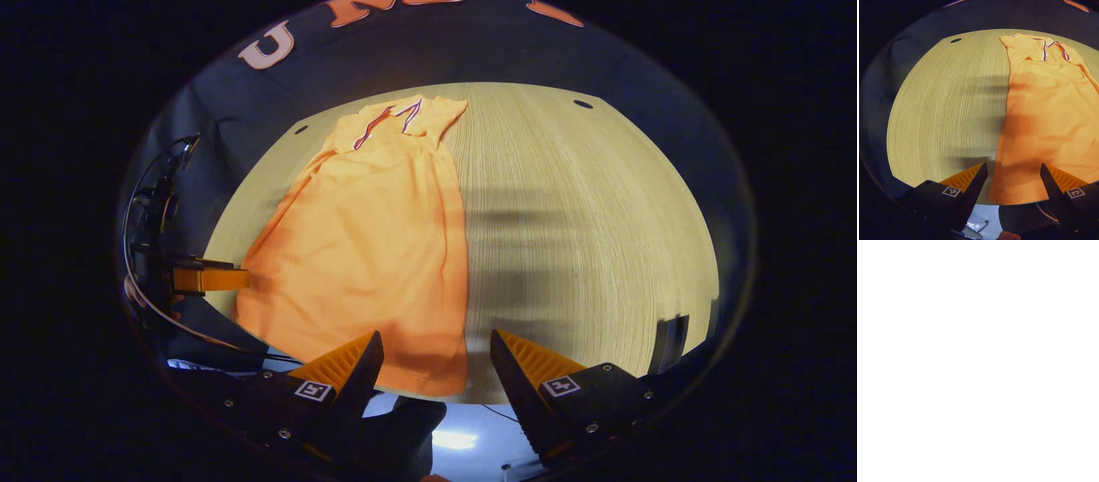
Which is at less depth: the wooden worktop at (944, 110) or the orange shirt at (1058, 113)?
orange shirt
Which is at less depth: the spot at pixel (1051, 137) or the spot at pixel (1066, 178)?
spot at pixel (1066, 178)
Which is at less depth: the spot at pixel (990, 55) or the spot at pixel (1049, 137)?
spot at pixel (1049, 137)
